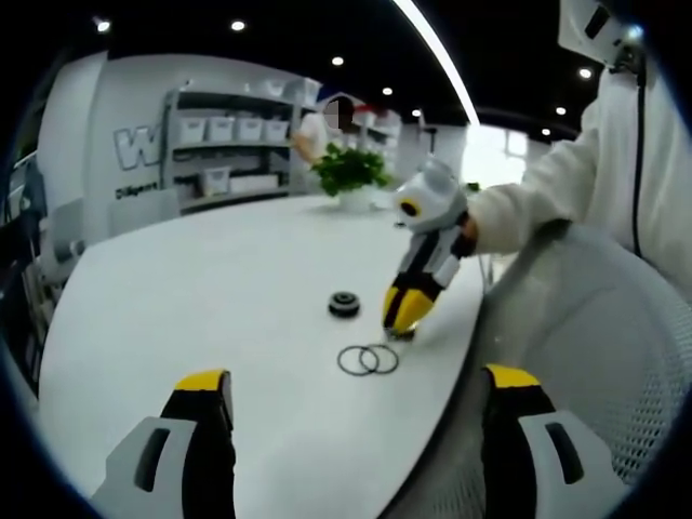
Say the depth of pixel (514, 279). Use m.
Approximately 0.326 metres

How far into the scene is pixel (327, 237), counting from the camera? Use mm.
Approximately 639 millimetres

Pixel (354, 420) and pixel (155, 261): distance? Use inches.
Approximately 22.5 inches

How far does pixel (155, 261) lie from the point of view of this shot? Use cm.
Approximately 41.6 centimetres

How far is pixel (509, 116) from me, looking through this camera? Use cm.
Approximately 295.3 centimetres

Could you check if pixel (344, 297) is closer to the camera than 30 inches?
Yep

